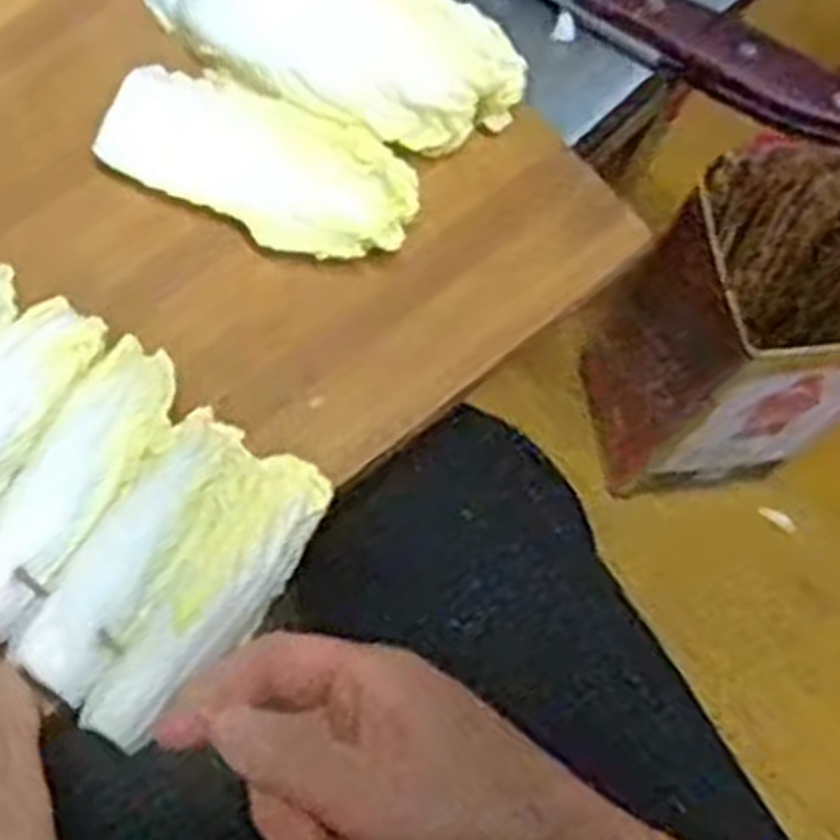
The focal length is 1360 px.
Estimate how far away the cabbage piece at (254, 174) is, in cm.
50.6
